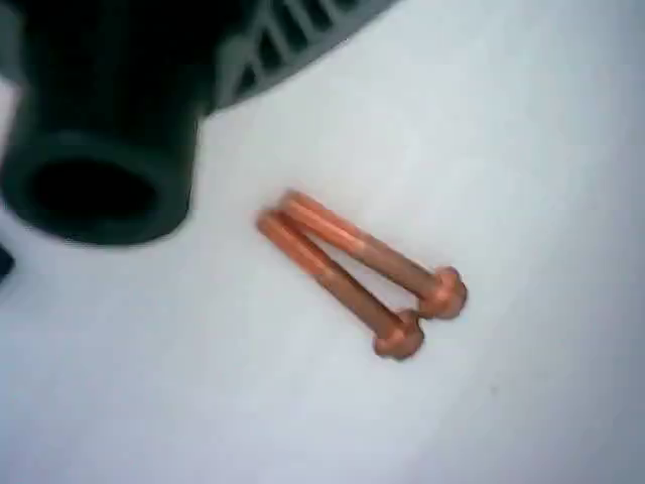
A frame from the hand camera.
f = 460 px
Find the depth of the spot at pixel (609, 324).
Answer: 0.273 m
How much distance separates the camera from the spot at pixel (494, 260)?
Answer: 0.305 m
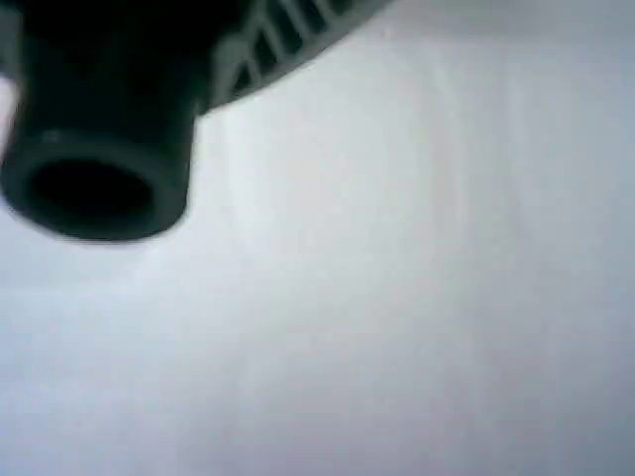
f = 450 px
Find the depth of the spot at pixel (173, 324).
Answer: 0.238 m
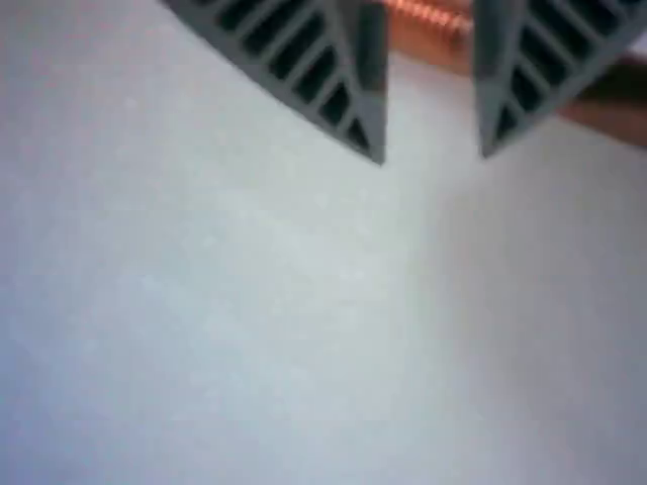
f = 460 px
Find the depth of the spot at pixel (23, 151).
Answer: 0.109 m
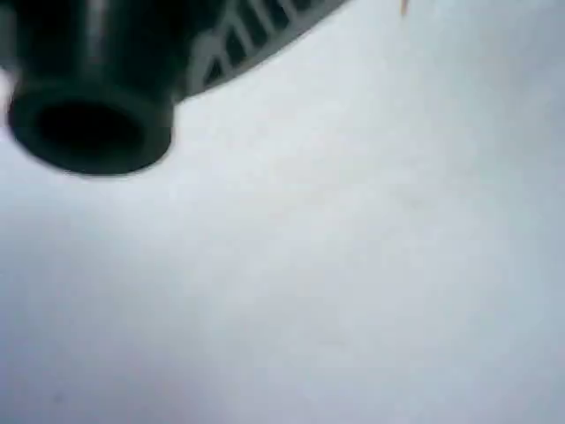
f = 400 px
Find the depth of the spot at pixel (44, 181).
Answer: 0.170 m
